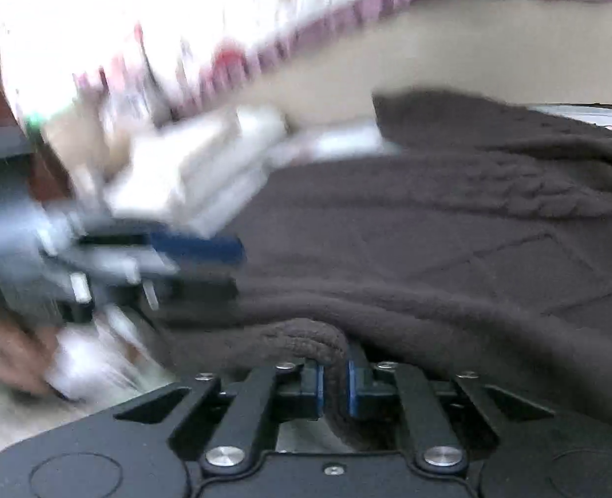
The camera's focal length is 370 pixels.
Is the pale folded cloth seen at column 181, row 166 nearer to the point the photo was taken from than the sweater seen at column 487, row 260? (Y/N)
N.

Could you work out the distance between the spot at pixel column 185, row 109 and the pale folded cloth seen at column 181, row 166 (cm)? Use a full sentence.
The 3D distance between the spot at pixel column 185, row 109 and the pale folded cloth seen at column 181, row 166 comes to 40.0 centimeters.

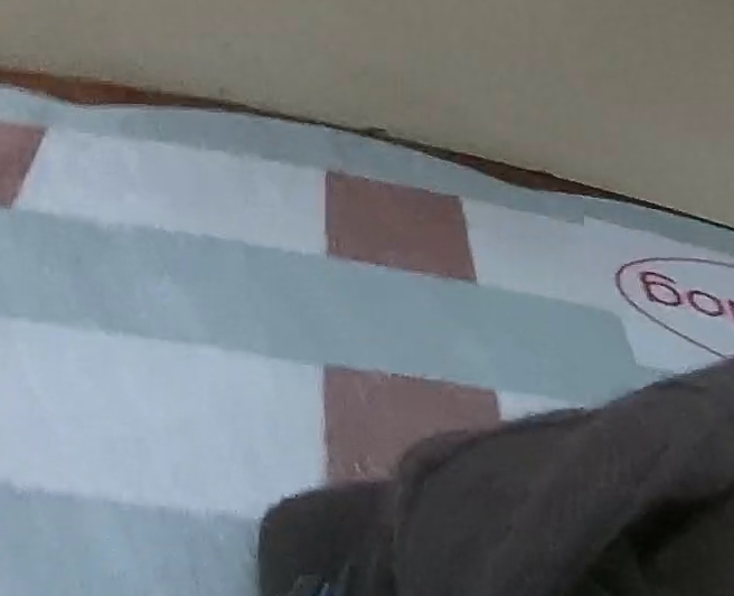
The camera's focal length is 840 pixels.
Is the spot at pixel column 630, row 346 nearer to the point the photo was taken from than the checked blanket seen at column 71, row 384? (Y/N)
N.

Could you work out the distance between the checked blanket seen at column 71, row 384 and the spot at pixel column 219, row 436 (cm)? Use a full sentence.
The 3D distance between the checked blanket seen at column 71, row 384 and the spot at pixel column 219, row 436 comes to 5.6 centimeters.

